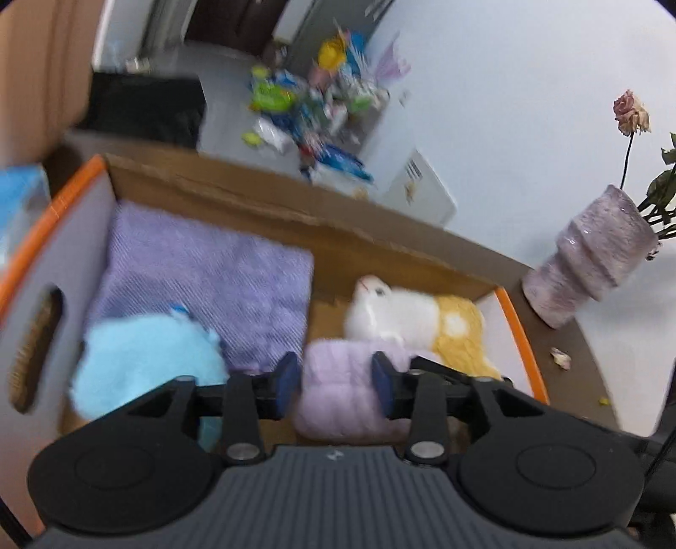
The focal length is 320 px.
Query: Identify whichever of the point at <416, 77> and the point at <163, 327> lies farther from the camera.
Result: point at <416, 77>
Query: Need to know how much deeper the point at <331, 131> is than the point at <86, 384>. Measure in m. Round it.
Result: 1.56
Query: What's the distance between the point at <518, 201> and the point at <524, 270>? Measure in m. Round it.
Result: 0.36
Query: Which object has the greater depth, the point at <327, 407> or the point at <518, 201>?
Result: point at <518, 201>
Query: How far is the point at <524, 270> from where the picture was taken? Measure in m. Round it.
Result: 0.51
Query: In three-dimensional space, how far apart are the point at <331, 131> and the point at <163, 327>? Measure in m. Round it.
Result: 1.78
